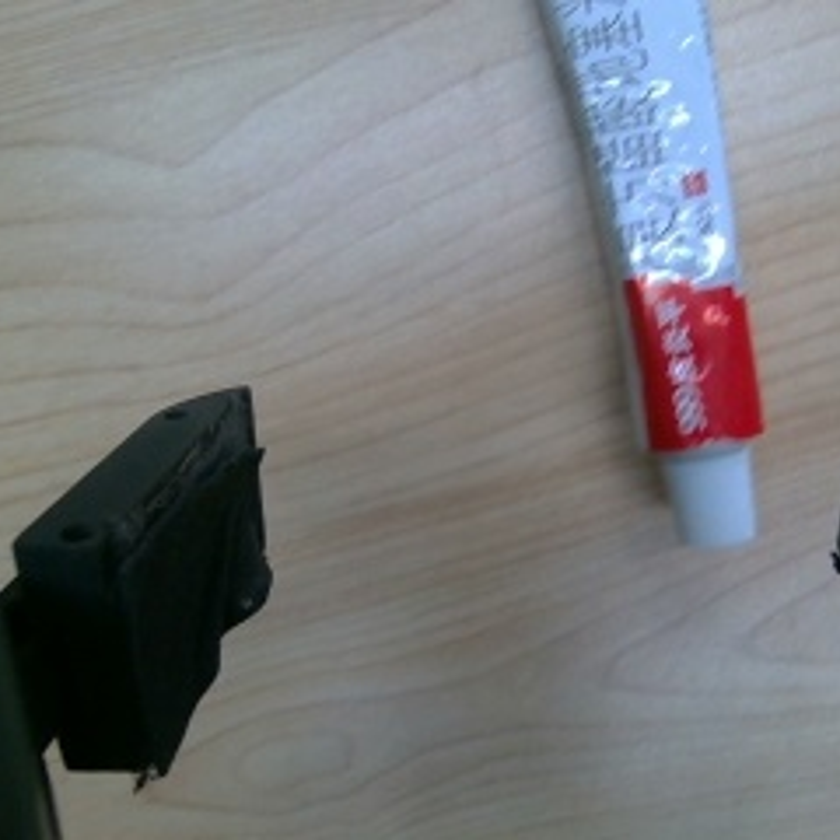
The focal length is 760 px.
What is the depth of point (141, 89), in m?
0.138
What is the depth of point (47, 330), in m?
0.145
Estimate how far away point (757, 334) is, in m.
0.141
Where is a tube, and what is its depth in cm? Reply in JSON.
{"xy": [631, 43], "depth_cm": 12.2}
